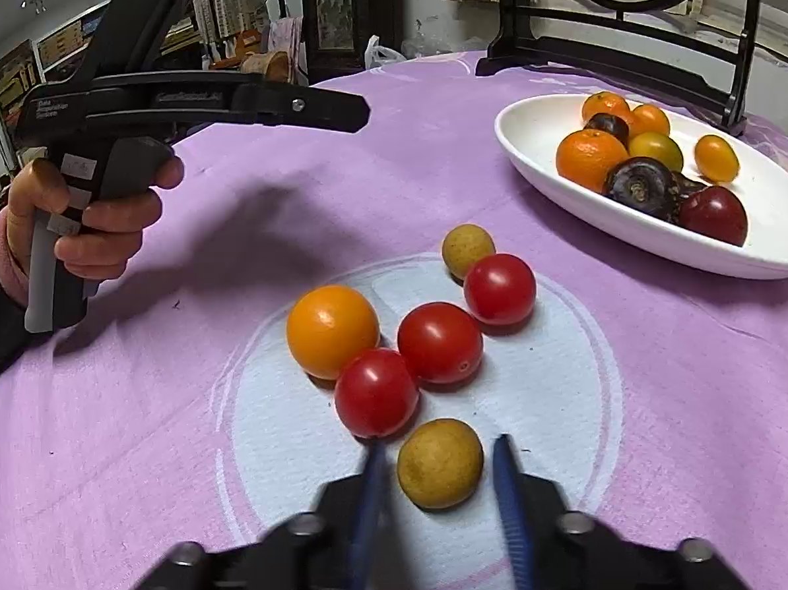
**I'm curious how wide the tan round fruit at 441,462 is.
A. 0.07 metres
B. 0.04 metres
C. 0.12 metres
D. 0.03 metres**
D

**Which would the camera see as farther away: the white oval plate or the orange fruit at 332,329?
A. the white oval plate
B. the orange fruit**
A

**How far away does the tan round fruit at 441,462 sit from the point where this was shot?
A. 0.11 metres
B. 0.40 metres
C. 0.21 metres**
A

